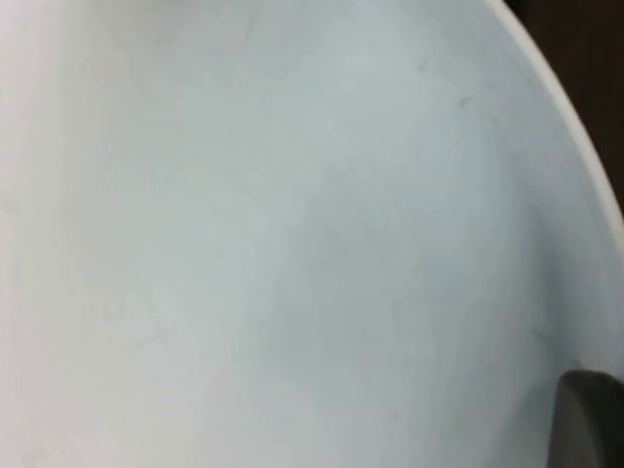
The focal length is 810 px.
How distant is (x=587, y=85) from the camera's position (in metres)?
0.401

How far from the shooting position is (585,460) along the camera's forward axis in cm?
9.7

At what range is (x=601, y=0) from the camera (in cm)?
40.6

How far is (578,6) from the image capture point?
414 millimetres

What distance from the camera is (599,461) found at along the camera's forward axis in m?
0.090
